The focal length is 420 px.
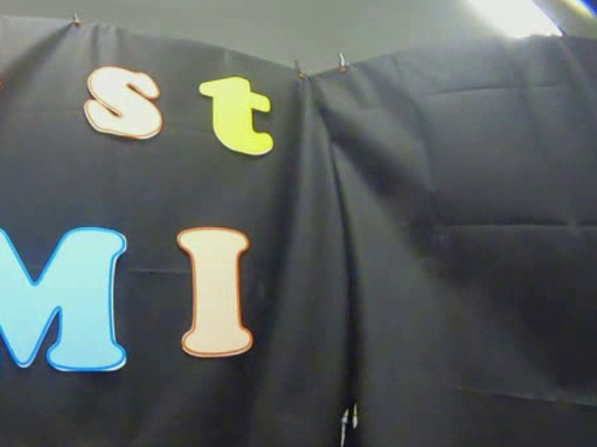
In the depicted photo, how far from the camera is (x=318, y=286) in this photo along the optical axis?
97.6cm

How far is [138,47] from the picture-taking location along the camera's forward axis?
100.1 centimetres

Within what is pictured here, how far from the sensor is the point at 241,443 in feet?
2.634

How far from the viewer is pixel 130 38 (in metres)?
1.001

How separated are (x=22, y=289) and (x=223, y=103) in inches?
29.34

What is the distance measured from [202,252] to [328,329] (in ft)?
1.147

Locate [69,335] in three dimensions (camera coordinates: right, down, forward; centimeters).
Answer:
(-40.1, 22.5, 63.4)

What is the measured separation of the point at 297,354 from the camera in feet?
2.984

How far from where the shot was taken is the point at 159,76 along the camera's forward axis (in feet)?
3.276

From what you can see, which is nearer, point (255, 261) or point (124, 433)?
point (124, 433)

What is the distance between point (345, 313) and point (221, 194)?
419 millimetres

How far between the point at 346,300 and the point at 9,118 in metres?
0.870

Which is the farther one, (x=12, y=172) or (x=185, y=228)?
(x=185, y=228)

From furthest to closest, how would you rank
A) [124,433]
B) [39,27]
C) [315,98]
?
[315,98], [39,27], [124,433]

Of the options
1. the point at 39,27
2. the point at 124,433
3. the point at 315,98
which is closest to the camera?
the point at 124,433

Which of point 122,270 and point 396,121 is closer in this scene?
point 122,270

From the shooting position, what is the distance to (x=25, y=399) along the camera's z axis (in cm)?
53.9

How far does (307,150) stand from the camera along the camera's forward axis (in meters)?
1.130

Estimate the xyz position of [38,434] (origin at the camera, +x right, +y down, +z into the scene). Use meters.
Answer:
(-0.431, 0.419, 0.530)

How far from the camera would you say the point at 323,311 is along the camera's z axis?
956 mm

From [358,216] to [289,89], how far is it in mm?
496

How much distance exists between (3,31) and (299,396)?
1.240 m

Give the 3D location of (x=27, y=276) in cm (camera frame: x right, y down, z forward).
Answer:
(-47.2, 9.4, 62.2)
